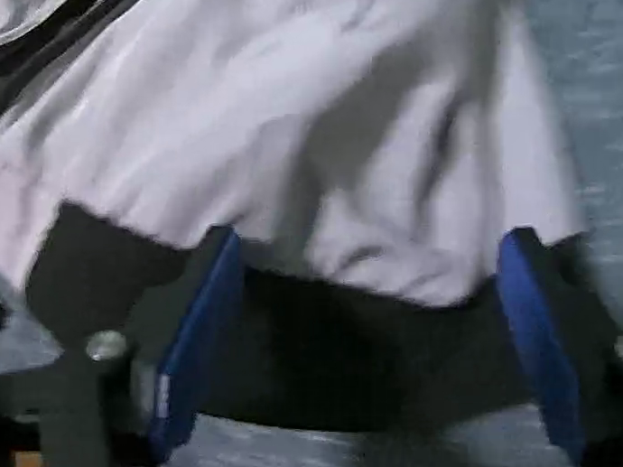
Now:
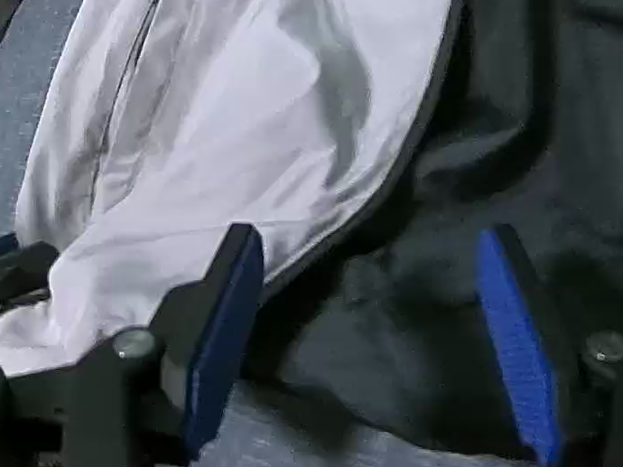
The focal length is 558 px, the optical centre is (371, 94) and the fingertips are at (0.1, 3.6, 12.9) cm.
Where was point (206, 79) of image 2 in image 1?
out of view
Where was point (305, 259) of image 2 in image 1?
out of view
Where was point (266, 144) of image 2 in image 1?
out of view
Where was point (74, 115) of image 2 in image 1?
out of view
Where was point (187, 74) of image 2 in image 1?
out of view
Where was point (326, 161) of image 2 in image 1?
[4, 20]
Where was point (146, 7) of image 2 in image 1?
out of view
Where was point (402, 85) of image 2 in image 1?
out of view
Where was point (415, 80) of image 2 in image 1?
out of view
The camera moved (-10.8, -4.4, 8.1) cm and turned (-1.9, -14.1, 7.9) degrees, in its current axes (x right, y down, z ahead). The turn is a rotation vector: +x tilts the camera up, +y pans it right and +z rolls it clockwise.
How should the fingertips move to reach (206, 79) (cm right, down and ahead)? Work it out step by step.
Same point in image 1: out of view, so can't triangulate
Depth by eye: about 25.2 cm
Right of the camera: about -7.7 cm
Down from the camera: about -0.7 cm
Offset = (right, down, depth) - fingertips = (-7.7, -0.7, 25.2) - (0.1, 3.6, 12.9) = (-7.8, -4.3, 12.3) cm
Between the fingers? no
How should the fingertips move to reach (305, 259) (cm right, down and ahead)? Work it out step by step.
Same point in image 1: out of view, so can't triangulate
Depth by eye: about 18.0 cm
Right of the camera: about -2.2 cm
Down from the camera: about 5.5 cm
Offset = (right, down, depth) - fingertips = (-2.2, 5.5, 18.0) - (0.1, 3.6, 12.9) = (-2.3, 1.9, 5.1) cm
Between the fingers? no
